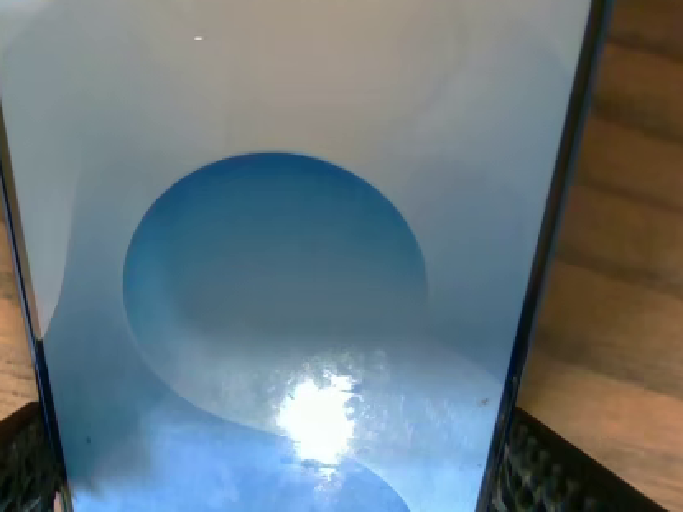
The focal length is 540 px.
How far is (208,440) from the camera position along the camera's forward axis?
86mm

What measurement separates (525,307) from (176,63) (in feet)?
0.20

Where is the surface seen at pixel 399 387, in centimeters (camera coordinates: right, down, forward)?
(0.9, 2.0, 8.5)

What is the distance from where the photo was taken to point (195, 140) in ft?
0.22

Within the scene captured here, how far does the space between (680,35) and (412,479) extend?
0.250ft

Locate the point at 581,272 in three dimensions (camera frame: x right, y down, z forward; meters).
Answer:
(0.037, 0.003, 0.089)

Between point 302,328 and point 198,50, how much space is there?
0.135 feet

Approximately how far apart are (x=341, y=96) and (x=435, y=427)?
0.05 metres

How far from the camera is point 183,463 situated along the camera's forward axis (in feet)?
0.28

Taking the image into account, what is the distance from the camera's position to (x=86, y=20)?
6.1cm

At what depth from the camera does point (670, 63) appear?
0.252 feet

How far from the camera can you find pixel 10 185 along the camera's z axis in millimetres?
69

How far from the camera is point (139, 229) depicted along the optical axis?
7.2 centimetres

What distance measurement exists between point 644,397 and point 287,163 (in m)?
0.08

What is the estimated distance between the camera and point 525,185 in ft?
0.24

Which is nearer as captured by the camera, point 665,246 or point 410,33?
point 410,33

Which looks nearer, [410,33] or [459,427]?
[410,33]

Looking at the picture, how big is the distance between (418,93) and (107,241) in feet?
0.15

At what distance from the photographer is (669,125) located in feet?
0.26

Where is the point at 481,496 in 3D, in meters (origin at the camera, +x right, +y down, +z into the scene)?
(0.023, 0.041, 0.094)
